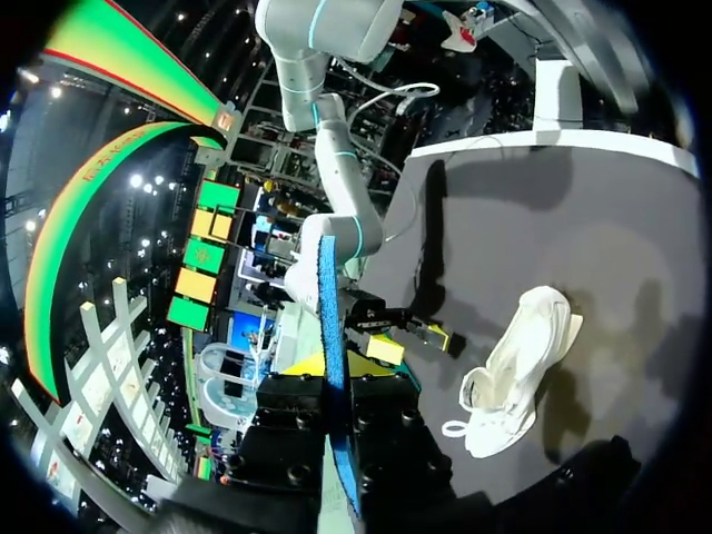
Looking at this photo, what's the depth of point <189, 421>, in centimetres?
545.0 cm

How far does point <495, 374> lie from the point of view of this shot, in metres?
0.266 m

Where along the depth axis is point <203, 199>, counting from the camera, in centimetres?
557.2 cm

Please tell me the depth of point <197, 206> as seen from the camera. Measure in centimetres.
557.7 cm

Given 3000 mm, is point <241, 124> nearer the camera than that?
Yes

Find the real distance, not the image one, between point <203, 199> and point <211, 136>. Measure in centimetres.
183.1 cm

